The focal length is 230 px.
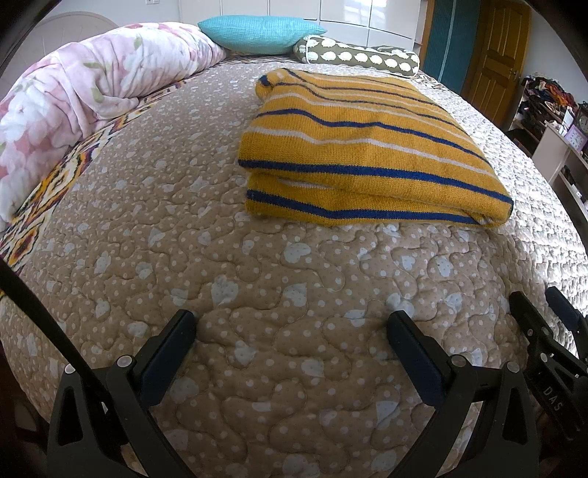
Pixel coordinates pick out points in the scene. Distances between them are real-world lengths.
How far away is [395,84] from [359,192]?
19.0 cm

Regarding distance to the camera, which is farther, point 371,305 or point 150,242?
point 150,242

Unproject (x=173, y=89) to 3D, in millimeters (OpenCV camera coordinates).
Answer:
(-305, -400, 415)

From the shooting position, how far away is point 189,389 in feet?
0.27

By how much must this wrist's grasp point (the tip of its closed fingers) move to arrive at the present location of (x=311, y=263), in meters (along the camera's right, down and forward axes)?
(0.011, -0.026, -0.007)

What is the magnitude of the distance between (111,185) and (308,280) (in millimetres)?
212

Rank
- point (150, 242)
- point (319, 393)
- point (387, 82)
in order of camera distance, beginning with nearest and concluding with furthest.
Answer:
point (319, 393) → point (150, 242) → point (387, 82)

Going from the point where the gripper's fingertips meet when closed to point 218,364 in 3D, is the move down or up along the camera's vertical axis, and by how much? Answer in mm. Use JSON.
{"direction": "down", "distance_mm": 19}

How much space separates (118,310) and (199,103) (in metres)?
0.33

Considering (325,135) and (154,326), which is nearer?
(154,326)

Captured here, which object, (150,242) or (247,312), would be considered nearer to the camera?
(247,312)

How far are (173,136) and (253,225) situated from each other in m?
0.18

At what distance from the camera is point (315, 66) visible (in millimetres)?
480

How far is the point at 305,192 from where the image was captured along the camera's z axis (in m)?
0.13

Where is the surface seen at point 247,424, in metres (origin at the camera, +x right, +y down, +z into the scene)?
(-0.020, 0.077, 0.074)

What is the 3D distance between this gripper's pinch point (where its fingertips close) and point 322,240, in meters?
0.04

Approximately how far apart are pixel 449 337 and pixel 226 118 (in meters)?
0.31

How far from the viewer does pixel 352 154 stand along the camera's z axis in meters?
0.12

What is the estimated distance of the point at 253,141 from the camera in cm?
11.5

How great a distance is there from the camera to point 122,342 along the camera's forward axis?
8.7 centimetres

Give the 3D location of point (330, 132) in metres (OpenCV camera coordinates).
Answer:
(0.023, -0.071, 0.126)

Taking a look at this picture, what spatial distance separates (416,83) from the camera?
0.49m

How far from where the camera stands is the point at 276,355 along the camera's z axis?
9.4 centimetres

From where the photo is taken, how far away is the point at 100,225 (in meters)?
0.14

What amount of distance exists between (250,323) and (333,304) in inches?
1.65

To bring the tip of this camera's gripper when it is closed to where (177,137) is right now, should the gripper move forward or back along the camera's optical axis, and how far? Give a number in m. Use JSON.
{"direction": "forward", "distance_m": 0.087}

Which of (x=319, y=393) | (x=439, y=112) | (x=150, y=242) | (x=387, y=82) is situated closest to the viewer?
(x=319, y=393)
